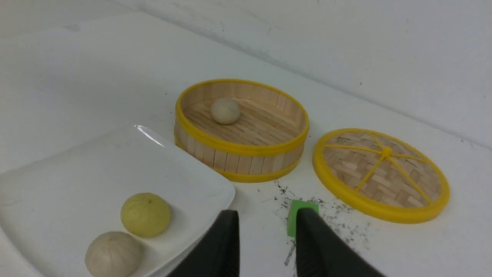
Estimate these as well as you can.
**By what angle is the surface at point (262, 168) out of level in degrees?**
89°

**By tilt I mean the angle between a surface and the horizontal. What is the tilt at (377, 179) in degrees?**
12°

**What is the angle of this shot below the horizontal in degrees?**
34°

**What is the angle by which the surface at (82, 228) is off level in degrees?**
1°

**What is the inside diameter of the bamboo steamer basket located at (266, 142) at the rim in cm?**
21.5 cm

